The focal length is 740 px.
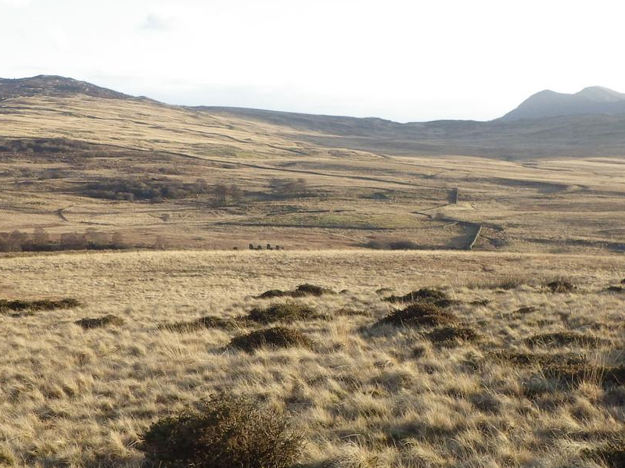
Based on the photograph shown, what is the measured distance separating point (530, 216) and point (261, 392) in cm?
7093

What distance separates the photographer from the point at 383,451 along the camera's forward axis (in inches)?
304

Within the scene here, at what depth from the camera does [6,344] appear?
16.0 metres

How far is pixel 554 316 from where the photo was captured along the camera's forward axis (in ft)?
64.9

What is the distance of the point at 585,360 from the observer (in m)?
13.1

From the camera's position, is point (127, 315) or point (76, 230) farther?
point (76, 230)

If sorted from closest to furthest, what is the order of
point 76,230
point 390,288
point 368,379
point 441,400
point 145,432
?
point 145,432, point 441,400, point 368,379, point 390,288, point 76,230

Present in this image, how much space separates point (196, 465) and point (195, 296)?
22152 mm

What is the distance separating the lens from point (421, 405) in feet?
32.3

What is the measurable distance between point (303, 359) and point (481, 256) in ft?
116

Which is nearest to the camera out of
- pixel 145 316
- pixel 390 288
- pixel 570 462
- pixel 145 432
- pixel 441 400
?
pixel 570 462

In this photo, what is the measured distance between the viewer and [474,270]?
1586 inches

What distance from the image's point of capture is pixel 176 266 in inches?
1627

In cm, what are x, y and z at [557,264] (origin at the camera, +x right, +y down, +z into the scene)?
(1356, 191, 4300)

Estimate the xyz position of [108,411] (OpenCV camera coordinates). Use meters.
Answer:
(-2.91, 2.53, 10.09)

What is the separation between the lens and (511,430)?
28.0 feet

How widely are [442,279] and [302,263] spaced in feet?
35.2

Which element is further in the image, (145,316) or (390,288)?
(390,288)

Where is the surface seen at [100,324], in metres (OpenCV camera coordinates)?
(-5.76, 2.48, 19.51)

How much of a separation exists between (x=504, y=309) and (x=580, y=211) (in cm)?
6380

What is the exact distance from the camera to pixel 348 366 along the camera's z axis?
13.0m

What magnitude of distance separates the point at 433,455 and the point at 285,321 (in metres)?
12.4

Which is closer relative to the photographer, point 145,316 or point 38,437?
point 38,437
